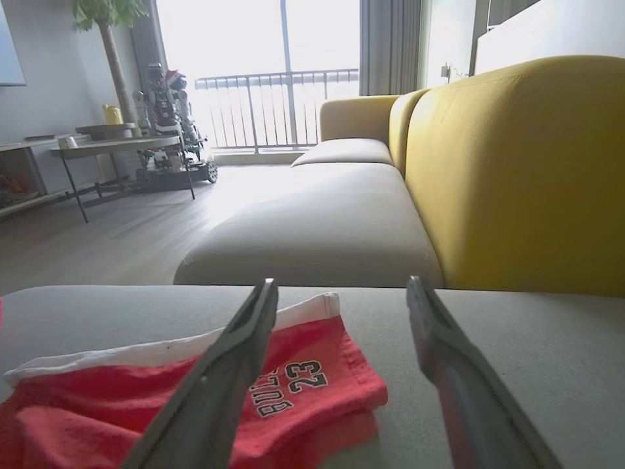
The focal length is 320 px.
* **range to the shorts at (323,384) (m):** 0.26
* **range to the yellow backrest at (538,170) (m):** 0.43
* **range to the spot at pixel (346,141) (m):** 2.14
